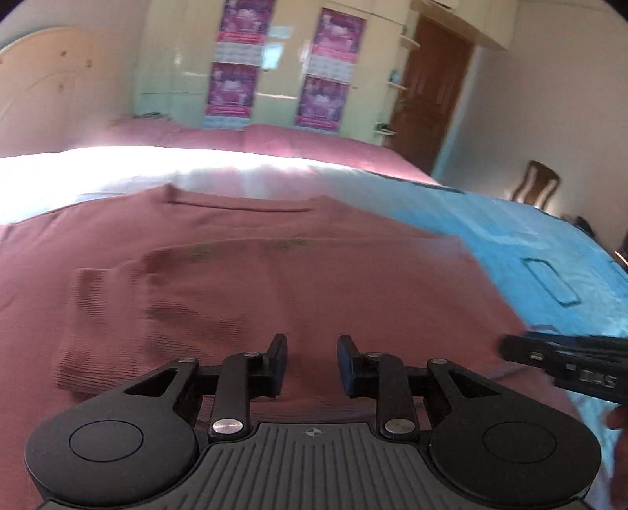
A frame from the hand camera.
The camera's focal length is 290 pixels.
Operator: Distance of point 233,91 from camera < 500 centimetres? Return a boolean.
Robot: true
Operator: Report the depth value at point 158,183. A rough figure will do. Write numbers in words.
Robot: twenty-nine centimetres
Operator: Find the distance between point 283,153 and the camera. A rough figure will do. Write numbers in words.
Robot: one hundred twenty-one centimetres
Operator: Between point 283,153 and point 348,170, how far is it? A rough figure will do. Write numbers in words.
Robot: eighty-six centimetres
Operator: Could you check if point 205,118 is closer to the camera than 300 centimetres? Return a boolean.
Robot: true
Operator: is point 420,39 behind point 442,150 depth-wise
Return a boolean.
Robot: false
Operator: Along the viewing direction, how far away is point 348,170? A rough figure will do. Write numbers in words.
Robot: forty-four centimetres
